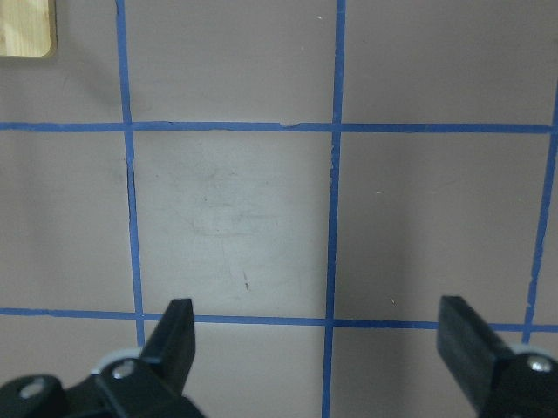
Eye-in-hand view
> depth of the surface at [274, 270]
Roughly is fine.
492 millimeters.
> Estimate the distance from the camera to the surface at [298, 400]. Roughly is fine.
525 millimeters.
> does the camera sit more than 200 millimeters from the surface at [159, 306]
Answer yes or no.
Yes.
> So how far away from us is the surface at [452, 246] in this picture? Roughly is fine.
475 millimeters.
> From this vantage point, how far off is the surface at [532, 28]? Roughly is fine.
425 millimeters.
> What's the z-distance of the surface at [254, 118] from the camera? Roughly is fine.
457 millimeters.
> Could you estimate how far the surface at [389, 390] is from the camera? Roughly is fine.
516 millimeters.
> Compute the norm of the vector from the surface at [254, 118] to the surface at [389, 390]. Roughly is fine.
376 millimeters.
